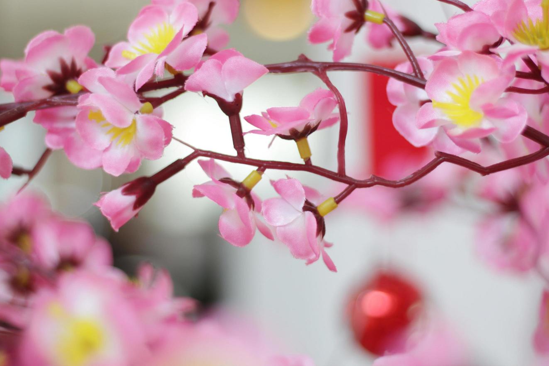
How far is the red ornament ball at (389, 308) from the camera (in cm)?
175.3
